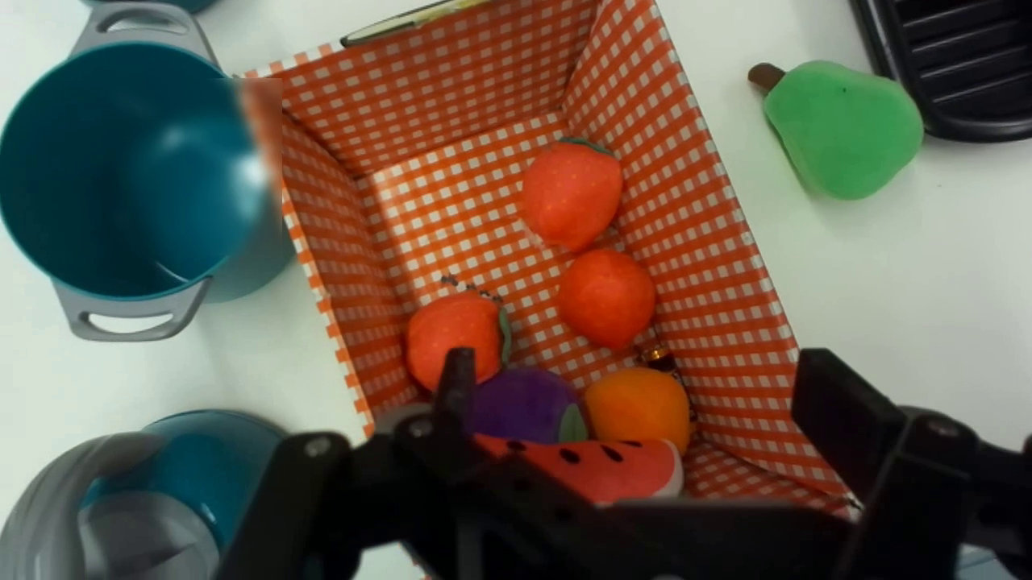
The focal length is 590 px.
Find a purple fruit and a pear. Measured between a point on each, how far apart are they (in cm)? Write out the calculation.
Purple fruit: at (519, 406), depth: about 26.8 cm
Pear: at (842, 134), depth: about 30.9 cm
Difference across the image: about 21.5 cm
Depth difference = 30.9 - 26.8 = 4.1 cm
Straight-line distance = sqrt(difference across the image^2 + depth difference^2) = sqrt(21.5^2 + 4.1^2) = 21.9 cm
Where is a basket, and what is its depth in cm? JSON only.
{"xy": [709, 275], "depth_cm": 27.4}
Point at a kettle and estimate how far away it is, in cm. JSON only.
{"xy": [149, 520], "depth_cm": 24.7}
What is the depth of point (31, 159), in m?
0.265
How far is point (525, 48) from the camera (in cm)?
28.5
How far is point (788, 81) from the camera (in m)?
0.328
